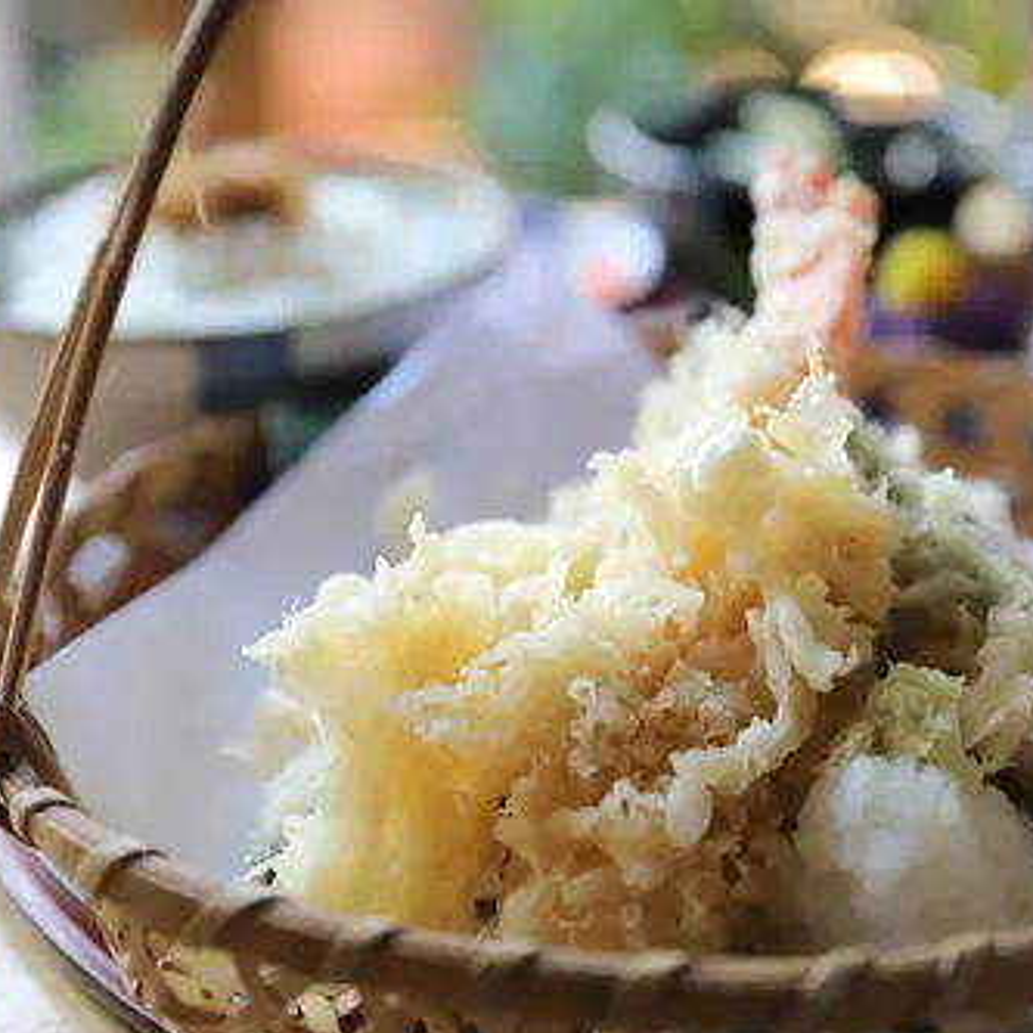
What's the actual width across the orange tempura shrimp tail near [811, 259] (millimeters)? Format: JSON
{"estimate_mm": 20}
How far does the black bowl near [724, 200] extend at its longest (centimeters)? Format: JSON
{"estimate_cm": 9.5}
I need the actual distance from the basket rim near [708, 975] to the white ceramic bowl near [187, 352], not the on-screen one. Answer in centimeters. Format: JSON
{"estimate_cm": 23.5}
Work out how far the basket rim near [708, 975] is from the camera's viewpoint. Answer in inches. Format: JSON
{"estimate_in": 15.2}
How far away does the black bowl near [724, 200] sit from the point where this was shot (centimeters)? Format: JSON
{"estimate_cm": 65.1}
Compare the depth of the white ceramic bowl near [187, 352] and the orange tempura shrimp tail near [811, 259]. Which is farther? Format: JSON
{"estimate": "white ceramic bowl"}
